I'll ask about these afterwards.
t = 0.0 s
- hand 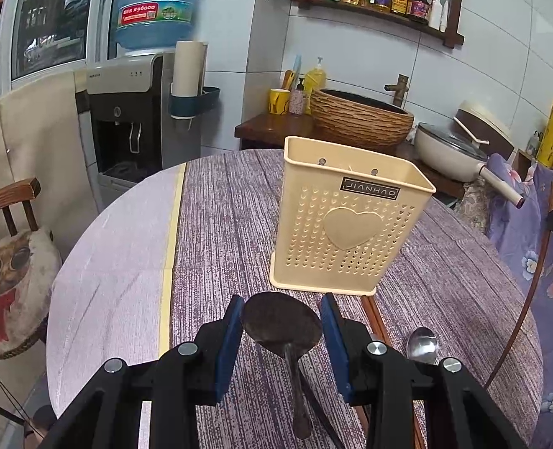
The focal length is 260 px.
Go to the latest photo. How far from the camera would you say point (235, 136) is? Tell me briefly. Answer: Point (235, 136) sits 812 millimetres from the camera.
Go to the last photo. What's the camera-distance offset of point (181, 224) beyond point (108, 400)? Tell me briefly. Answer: Relative to point (108, 400), point (181, 224) is further back by 309 millimetres.
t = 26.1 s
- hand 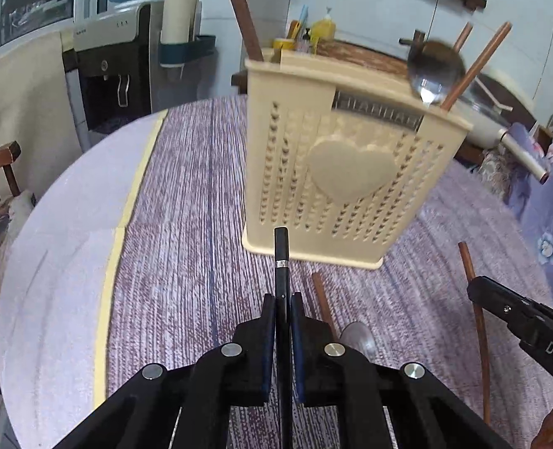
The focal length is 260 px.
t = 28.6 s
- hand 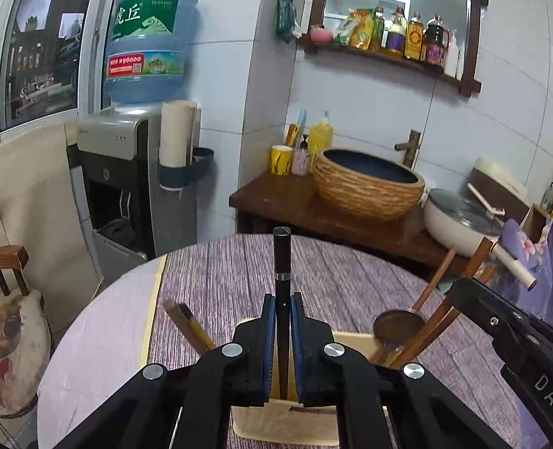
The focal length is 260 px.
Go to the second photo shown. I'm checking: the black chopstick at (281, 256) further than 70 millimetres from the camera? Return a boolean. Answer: true
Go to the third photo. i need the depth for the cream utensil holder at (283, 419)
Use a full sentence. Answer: The photo places the cream utensil holder at (283, 419) at a depth of 163 millimetres.
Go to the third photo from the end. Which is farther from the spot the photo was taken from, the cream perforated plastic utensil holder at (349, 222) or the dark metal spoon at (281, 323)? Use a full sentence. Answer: When the cream perforated plastic utensil holder at (349, 222) and the dark metal spoon at (281, 323) are compared by camera distance, the farther is the cream perforated plastic utensil holder.
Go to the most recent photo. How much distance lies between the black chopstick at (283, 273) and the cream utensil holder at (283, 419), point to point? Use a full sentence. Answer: The distance from the black chopstick at (283, 273) to the cream utensil holder at (283, 419) is 145 millimetres.
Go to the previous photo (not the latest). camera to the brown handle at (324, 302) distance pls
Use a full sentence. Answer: The estimated depth of the brown handle at (324, 302) from the camera is 191 millimetres.
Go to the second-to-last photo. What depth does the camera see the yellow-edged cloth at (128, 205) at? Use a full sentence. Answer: The camera is separated from the yellow-edged cloth at (128, 205) by 242 millimetres.
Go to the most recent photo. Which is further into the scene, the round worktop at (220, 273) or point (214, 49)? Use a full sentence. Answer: Between the round worktop at (220, 273) and point (214, 49), the object deeper in the scene is point (214, 49).
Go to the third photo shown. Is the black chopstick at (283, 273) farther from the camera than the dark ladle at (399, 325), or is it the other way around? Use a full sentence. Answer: As for the black chopstick at (283, 273) and the dark ladle at (399, 325), the farther away is the dark ladle.
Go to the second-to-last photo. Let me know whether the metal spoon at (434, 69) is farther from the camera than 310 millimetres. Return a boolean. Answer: false
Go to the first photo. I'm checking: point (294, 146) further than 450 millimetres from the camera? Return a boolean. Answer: false
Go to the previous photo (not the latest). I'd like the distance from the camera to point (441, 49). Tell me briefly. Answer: The scene depth at point (441, 49) is 122 millimetres.
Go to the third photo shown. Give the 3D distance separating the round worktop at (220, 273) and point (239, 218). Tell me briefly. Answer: The round worktop at (220, 273) and point (239, 218) are 436 millimetres apart.
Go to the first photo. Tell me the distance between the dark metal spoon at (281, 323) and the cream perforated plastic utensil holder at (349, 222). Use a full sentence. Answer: Measured point to point, the dark metal spoon at (281, 323) and the cream perforated plastic utensil holder at (349, 222) are 138 millimetres apart.
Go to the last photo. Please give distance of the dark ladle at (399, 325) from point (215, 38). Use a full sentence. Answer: The vector from the dark ladle at (399, 325) to point (215, 38) has a length of 846 millimetres.
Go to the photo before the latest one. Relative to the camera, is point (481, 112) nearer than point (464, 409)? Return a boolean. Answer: false
